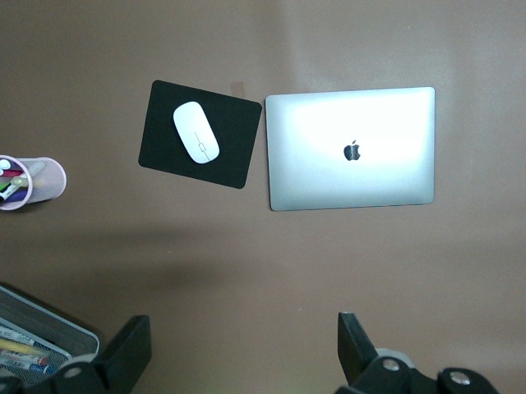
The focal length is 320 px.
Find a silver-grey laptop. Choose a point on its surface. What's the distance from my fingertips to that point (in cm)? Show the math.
Where the fingertips would meet: pixel (245, 320), depth ≈ 16.4 cm
Silver-grey laptop: pixel (348, 149), depth ≈ 58.1 cm
Ahead = object depth − fingertip depth = 58.1 − 16.4 = 41.7 cm
Right of the fingertips ≈ 16.1 cm
Down from the fingertips ≈ -15.5 cm
Distance = √(ahead² + right² + down²) = √(41.7² + 16.1² + (-15.5)²) = 47.3 cm
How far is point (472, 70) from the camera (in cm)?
56.2
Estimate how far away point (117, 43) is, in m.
0.577
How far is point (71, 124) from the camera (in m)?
0.599
